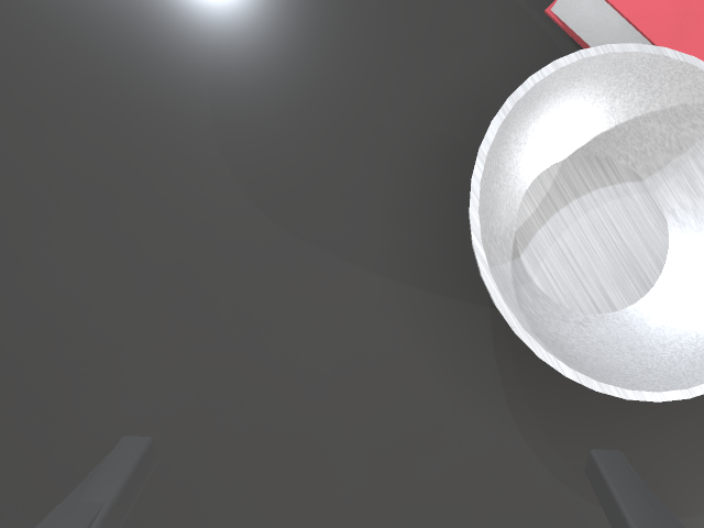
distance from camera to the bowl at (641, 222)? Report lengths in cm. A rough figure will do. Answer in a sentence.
The camera's distance to the bowl at (641, 222) comes out to 19 cm.
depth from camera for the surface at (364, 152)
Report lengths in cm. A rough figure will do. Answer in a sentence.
The depth of the surface at (364, 152) is 20 cm.
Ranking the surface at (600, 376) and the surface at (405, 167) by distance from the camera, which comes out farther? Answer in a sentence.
For the surface at (600, 376) versus the surface at (405, 167), the deeper object is the surface at (405, 167).
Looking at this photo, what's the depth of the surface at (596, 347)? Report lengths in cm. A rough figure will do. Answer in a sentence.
The surface at (596, 347) lies at roughly 18 cm from the camera.
